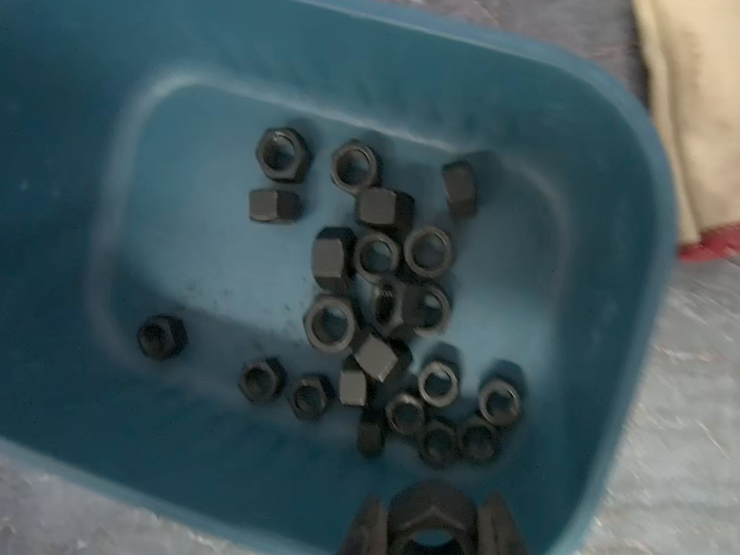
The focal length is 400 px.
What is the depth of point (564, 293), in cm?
17.3
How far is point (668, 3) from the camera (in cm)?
15.9
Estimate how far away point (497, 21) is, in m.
0.175
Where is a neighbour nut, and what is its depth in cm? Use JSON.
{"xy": [275, 206], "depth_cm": 16.8}
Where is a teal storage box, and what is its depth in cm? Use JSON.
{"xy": [124, 63], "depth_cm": 17.3}
